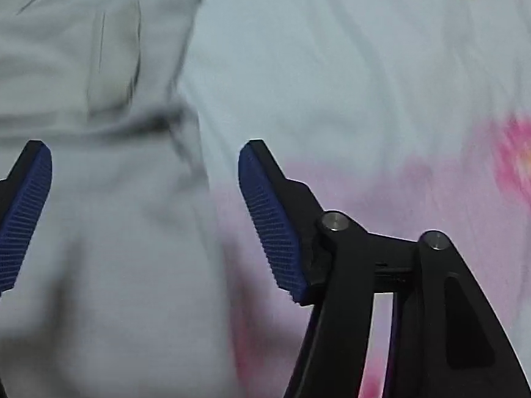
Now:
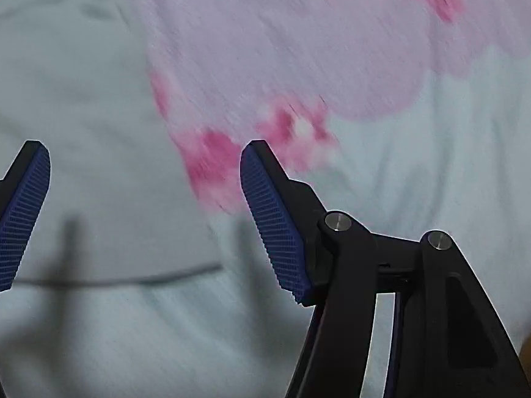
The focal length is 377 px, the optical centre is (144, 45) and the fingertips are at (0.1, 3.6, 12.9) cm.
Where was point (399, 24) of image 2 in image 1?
[501, 241]
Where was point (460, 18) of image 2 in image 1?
out of view
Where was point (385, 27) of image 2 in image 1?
[487, 246]
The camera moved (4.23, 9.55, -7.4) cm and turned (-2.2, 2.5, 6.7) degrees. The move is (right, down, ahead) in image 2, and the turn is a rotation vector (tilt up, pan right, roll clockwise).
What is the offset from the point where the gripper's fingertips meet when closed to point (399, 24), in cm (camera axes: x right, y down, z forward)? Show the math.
In image 1: (501, 241)
Lens distortion: too large to triangulate
Depth by eye ~ 20.3 cm
Right of the camera ~ 16.5 cm
Down from the camera ~ -1.4 cm
From the fingertips = (right, down, depth) - fingertips = (16.5, -1.4, 20.3) - (0.1, 3.6, 12.9) = (16.4, -5.0, 7.4) cm
Is that point where the fingertips would close? no
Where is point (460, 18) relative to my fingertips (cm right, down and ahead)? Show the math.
In image 1: out of view, so can't triangulate
Depth by eye ~ 20.1 cm
Right of the camera ~ 22.9 cm
Down from the camera ~ -2.0 cm
From the fingertips = (right, down, depth) - fingertips = (22.9, -2.0, 20.1) - (0.1, 3.6, 12.9) = (22.8, -5.6, 7.2) cm
Is that point where the fingertips would close? no
